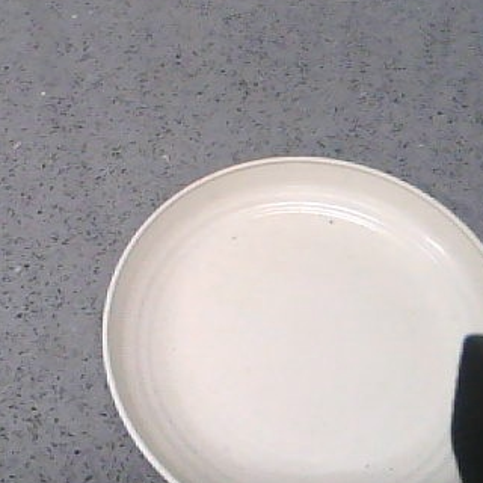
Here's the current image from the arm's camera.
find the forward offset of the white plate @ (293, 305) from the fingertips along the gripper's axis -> The white plate @ (293, 305): 23.3 centimetres.
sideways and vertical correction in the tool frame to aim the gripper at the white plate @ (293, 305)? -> You'd move 4.1 centimetres right and 11.4 centimetres down.
